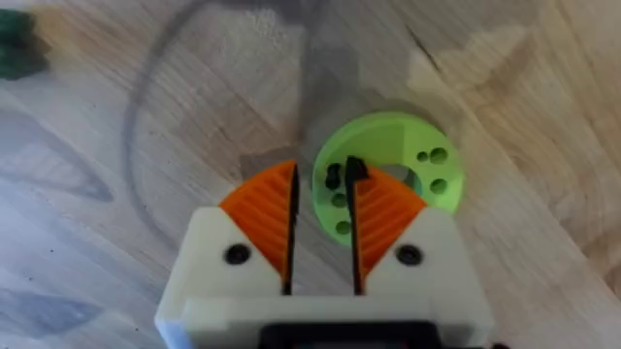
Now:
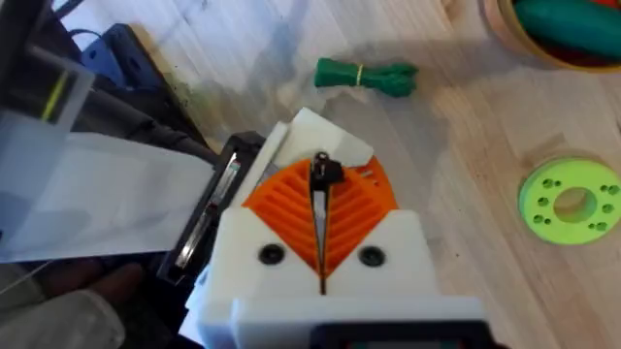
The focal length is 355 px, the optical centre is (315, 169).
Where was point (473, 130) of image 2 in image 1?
[189, 102]
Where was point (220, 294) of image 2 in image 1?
on the gripper
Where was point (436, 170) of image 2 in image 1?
[162, 182]
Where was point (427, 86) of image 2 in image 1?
[76, 46]
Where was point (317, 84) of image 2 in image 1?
out of view
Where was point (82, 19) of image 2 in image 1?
out of view
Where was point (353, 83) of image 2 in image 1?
out of view
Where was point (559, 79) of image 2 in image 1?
out of view
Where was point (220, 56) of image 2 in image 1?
out of view
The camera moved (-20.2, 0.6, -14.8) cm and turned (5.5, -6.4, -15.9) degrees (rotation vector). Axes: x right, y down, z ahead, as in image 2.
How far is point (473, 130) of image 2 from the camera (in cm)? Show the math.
Match in image 1: (189, 102)
Lens distortion: small
Corrected for the turn = (189, 102) rotated by (-5.5, 6.4, 15.9) degrees = (251, 113)
Disparity in x = 251 - 473 = -222 px
Pixels from centre = 251 - 315 = -64 px
Depth = (focal length * move right - pixels from centre * move ahead) / disparity = (355 * (-20.2) - (-64) * (-14.8)) / (-222) = (-7171 - 947.2) / (-222) = -8118.2 / (-222) = 36.6 cm
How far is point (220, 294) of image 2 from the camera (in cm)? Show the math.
Match in image 1: it moves with the camera, so can't triangulate
Depth ~ 11.7 cm
